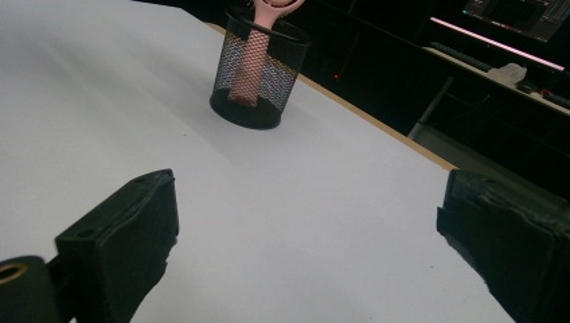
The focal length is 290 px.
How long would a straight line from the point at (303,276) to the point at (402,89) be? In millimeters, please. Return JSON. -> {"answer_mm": 1648}
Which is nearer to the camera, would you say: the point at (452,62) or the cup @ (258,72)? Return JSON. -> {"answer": "cup @ (258,72)"}
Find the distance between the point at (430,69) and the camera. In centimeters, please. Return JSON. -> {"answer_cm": 152.0}
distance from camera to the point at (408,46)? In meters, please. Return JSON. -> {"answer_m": 1.056}
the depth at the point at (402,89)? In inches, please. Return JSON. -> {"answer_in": 63.8}
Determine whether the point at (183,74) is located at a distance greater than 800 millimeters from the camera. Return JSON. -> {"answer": false}
